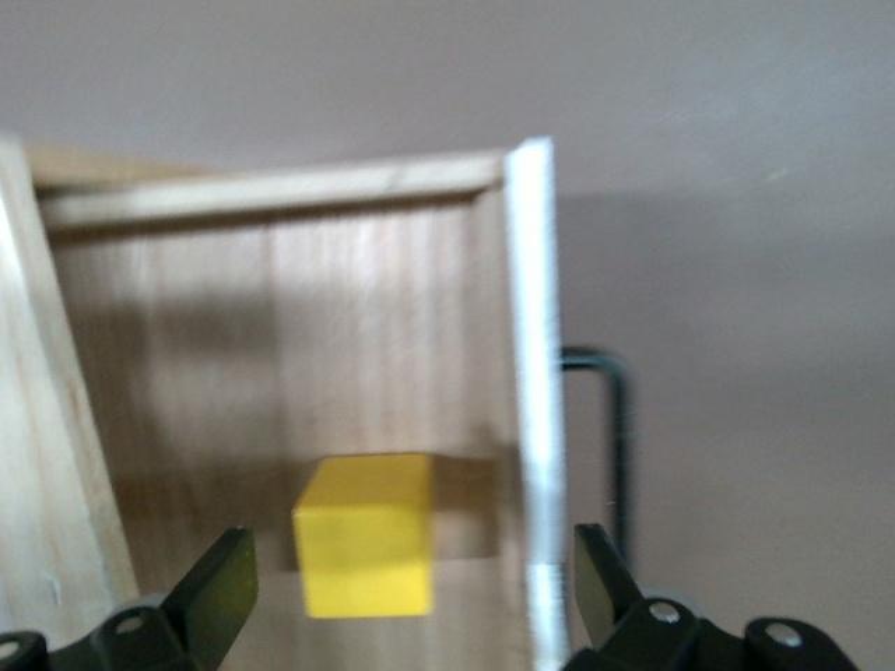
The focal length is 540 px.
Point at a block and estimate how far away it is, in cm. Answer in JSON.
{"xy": [361, 516], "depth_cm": 18.7}
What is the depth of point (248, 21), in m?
0.338
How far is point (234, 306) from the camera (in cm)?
22.5
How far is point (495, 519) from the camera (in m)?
0.239
